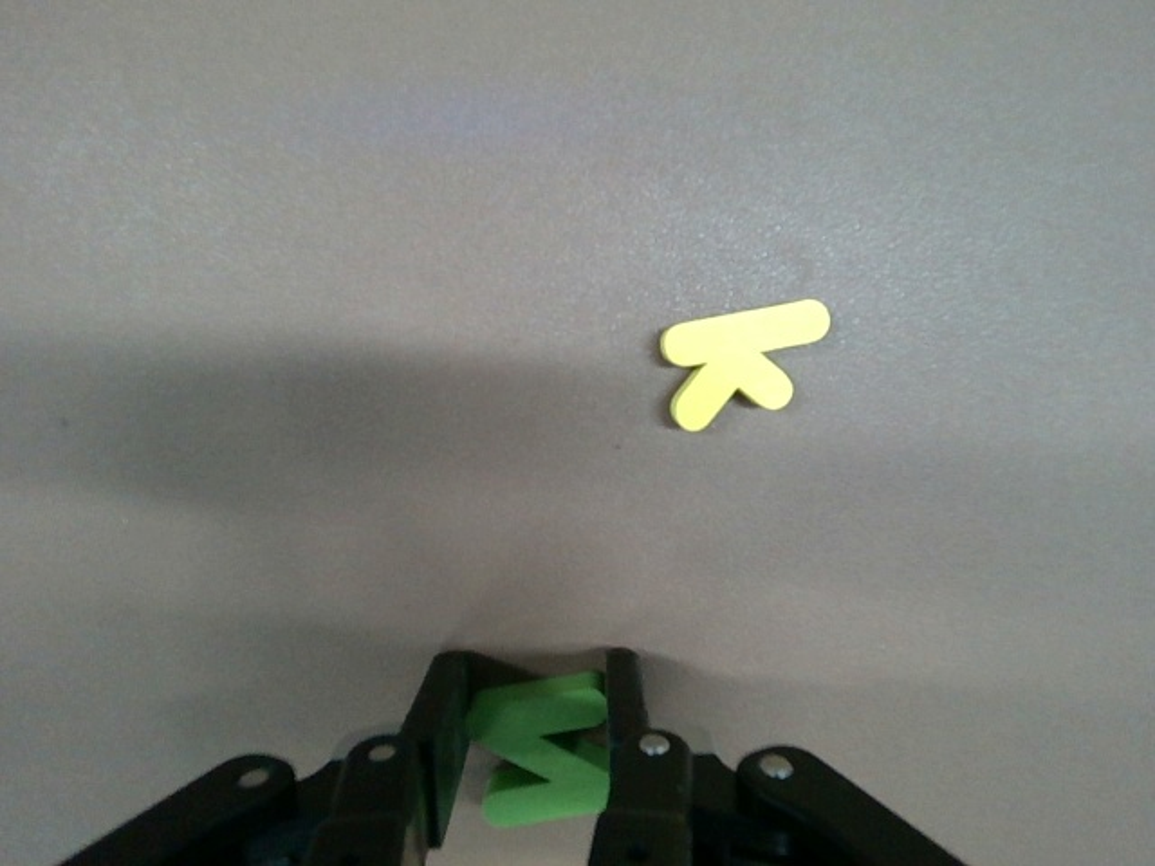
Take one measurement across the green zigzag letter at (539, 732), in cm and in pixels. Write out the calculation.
Actual size ≈ 3.0 cm
Edges: (531, 683), (555, 818)
Apparent size = √((555 − 531)² + (818 − 683)²) = 137 px
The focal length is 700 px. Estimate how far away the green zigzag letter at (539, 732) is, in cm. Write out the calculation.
Depth = focal length × actual size ÷ apparent size = 700 × 3.0 ÷ 137 = 15.3 cm
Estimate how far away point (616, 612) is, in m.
0.15
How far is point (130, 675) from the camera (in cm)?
15.4
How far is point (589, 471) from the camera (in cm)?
15.0
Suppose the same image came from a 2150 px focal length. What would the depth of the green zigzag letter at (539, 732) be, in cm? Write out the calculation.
Depth = focal length × actual size ÷ apparent size = 2150 × 3.0 ÷ 137 = 47.1 cm
